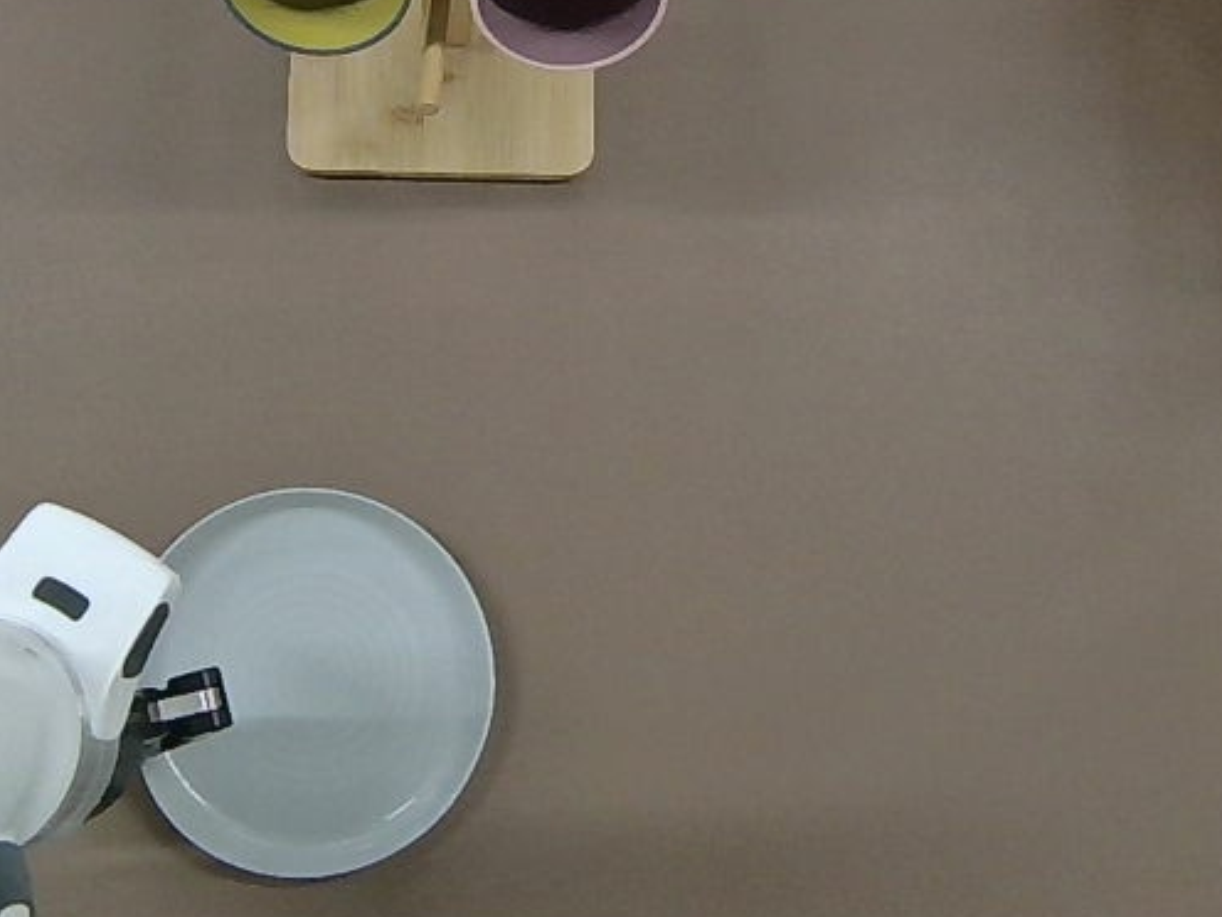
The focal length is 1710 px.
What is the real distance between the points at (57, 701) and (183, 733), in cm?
17.7
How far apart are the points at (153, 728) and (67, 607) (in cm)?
10.5
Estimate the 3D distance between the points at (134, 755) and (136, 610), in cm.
8.8
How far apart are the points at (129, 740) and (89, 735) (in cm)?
7.2
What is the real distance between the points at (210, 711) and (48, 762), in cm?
16.0
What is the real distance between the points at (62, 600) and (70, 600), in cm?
0.3
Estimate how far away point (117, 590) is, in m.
0.645
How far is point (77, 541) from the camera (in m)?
0.652
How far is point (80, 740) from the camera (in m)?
0.612
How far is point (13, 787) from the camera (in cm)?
55.4
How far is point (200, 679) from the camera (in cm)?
75.1
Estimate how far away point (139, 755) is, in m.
0.703
